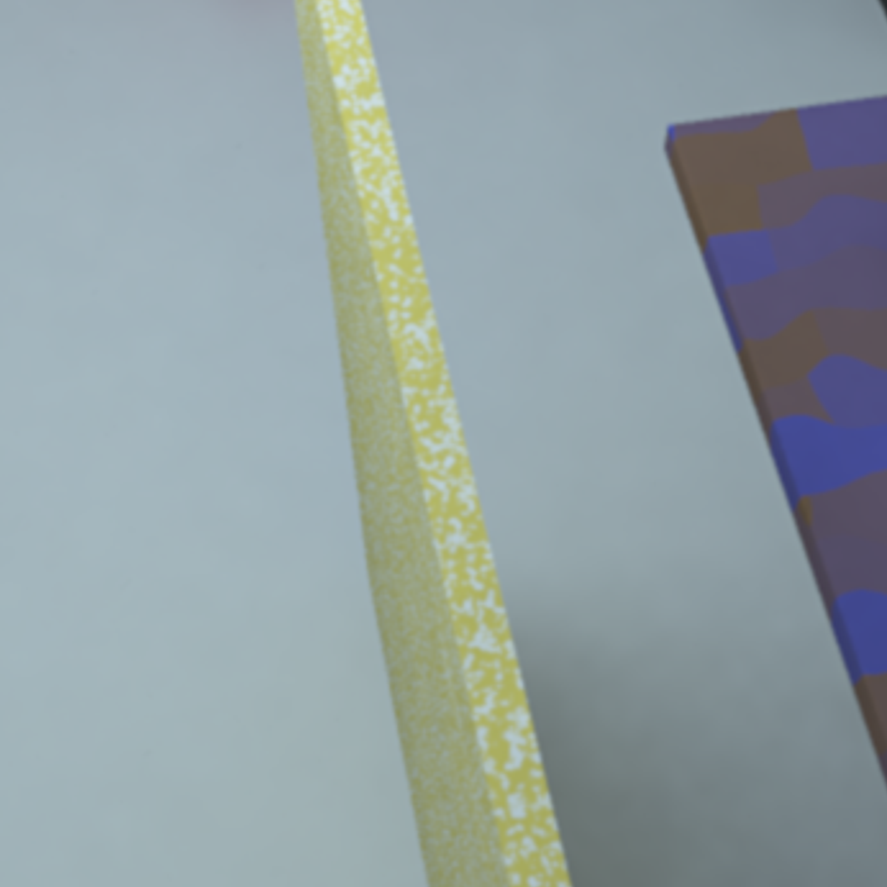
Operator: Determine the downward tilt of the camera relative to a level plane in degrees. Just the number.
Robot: 60
